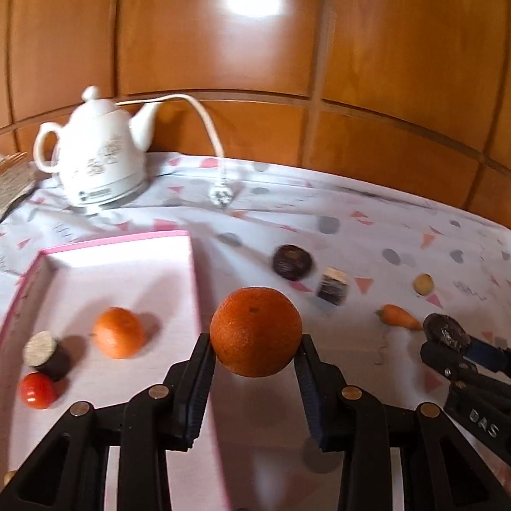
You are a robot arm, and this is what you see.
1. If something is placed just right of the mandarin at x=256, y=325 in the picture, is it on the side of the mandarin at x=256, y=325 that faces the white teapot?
no
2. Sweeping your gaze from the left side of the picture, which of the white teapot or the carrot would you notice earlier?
the white teapot
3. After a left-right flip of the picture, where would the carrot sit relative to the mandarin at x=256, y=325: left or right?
left
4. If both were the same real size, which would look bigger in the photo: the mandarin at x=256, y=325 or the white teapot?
the mandarin
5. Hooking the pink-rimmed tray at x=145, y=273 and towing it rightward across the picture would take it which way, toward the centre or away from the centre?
toward the centre
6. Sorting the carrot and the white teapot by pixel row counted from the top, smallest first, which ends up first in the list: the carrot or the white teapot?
the white teapot
